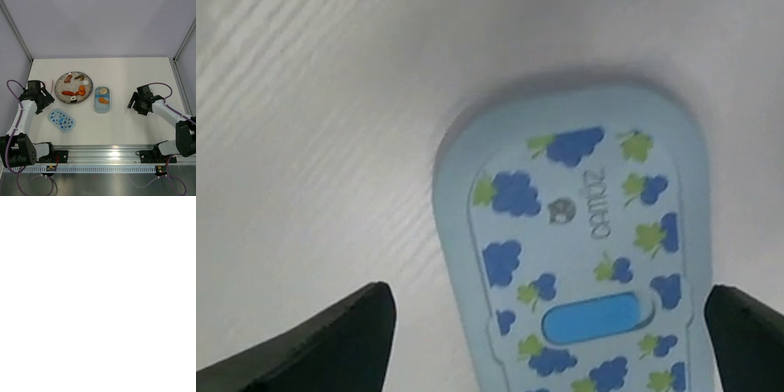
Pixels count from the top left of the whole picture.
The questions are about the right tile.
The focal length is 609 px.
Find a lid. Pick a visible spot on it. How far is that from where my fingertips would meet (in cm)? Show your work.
Where the fingertips would meet: pixel (554, 302), depth: about 14.9 cm
Lid: pixel (584, 272), depth: about 23.6 cm
Ahead = object depth - fingertip depth = 23.6 - 14.9 = 8.7 cm
Right of the fingertips: about 1.0 cm
Down from the fingertips: about 0.0 cm
Straight-line distance = sqrt(ahead^2 + right^2 + down^2) = sqrt(8.7^2 + 1.0^2 + 0.0^2) = 8.8 cm
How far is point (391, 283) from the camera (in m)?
0.234
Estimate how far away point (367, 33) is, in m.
0.193
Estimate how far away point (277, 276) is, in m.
0.225
